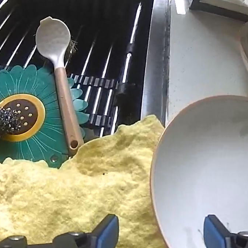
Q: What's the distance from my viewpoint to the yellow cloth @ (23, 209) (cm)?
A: approximately 17.8 centimeters
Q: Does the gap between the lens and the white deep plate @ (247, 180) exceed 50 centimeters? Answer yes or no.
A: no
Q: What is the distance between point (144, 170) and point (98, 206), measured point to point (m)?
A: approximately 0.048 meters
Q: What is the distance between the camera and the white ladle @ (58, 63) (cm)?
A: approximately 35.9 centimeters
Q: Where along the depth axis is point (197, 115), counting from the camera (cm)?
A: approximately 22.3 centimeters
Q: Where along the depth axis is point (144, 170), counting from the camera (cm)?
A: approximately 21.8 centimeters
